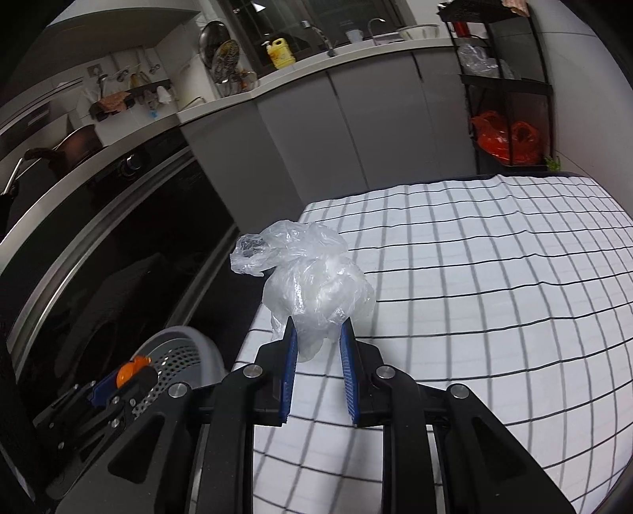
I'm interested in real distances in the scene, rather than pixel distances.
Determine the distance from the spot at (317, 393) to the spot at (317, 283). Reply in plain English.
approx 0.138 meters
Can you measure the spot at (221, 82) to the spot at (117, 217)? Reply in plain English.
~1.176 meters
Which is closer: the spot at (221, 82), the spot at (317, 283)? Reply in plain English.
The spot at (317, 283), by the look of it.
